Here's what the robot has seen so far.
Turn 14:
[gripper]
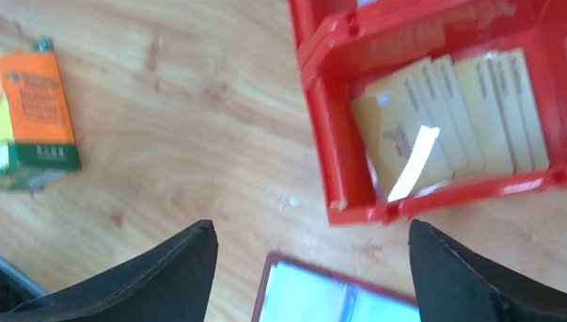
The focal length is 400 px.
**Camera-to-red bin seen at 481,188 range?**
21.5 centimetres

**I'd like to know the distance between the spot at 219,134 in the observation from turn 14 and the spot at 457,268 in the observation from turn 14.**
30.5 centimetres

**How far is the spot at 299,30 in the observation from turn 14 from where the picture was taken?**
31.0 centimetres

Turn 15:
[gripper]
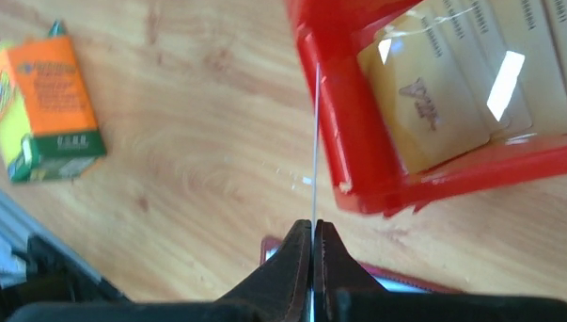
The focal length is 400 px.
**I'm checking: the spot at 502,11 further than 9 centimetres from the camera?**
yes

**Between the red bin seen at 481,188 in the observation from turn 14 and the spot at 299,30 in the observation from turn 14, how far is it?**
17.7 centimetres

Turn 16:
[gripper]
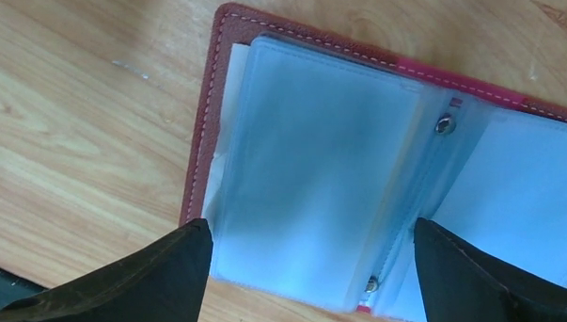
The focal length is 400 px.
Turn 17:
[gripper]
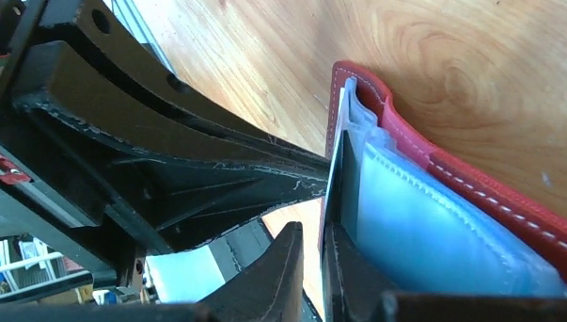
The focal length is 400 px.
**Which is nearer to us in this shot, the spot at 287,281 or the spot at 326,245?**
the spot at 287,281

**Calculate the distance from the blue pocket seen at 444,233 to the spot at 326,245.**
3.8 centimetres

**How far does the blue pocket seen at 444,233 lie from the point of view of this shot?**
9.3 centimetres

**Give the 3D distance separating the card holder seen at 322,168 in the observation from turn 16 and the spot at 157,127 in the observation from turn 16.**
6.1 centimetres

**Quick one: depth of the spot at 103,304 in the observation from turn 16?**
7.7 centimetres

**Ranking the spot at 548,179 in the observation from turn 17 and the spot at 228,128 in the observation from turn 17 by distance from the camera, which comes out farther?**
the spot at 228,128 in the observation from turn 17

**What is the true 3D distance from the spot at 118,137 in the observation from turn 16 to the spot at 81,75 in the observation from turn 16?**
2.4 centimetres

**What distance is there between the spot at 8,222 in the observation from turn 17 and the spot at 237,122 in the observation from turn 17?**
8.8 centimetres

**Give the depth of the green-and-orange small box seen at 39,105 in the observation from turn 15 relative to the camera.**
40.5 centimetres

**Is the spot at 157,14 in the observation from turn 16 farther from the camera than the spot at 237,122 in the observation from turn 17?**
no

